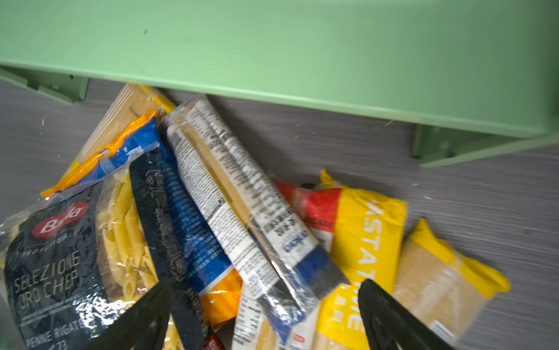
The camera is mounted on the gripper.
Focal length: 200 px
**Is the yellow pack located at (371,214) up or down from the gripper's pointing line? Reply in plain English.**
To aim directly at the yellow pack located at (371,214), the end effector must shift, in its own frame, down.

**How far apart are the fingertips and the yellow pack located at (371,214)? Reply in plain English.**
Around 14.9 cm to the yellow pack located at (371,214).

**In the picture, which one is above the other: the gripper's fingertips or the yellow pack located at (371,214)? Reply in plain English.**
The yellow pack located at (371,214) appears above the gripper's fingertips in the picture.

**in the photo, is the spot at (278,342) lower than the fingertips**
Yes.

